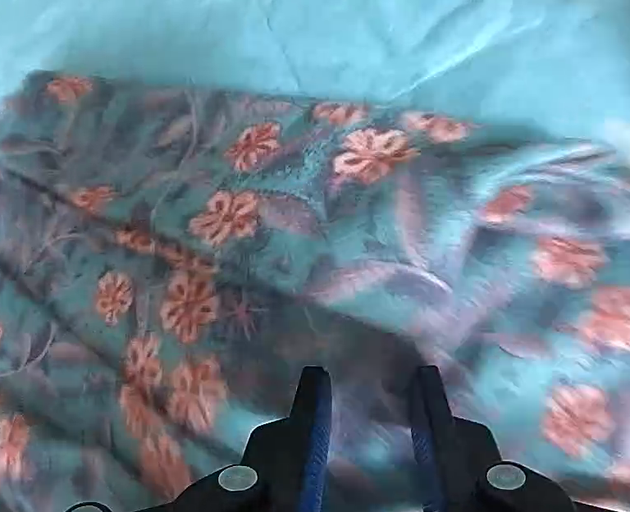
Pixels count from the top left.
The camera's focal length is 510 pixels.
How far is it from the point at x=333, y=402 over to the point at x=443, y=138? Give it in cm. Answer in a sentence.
The distance separating the point at x=333, y=402 and the point at x=443, y=138 is roughly 7.4 centimetres.

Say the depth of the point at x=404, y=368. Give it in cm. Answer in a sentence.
The depth of the point at x=404, y=368 is 11.3 centimetres.

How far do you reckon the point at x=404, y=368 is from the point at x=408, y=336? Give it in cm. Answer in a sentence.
As the crow flies, the point at x=404, y=368 to the point at x=408, y=336 is 0.8 centimetres.

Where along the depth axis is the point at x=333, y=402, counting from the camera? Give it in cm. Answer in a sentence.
In camera coordinates, the point at x=333, y=402 has a depth of 11.6 centimetres.

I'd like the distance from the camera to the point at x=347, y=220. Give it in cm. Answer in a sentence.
The point at x=347, y=220 sits 12.9 centimetres from the camera.

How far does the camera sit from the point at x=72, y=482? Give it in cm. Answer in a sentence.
The camera depth at the point at x=72, y=482 is 13.0 centimetres.

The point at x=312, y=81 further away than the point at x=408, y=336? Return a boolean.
True

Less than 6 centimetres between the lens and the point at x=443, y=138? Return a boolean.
False

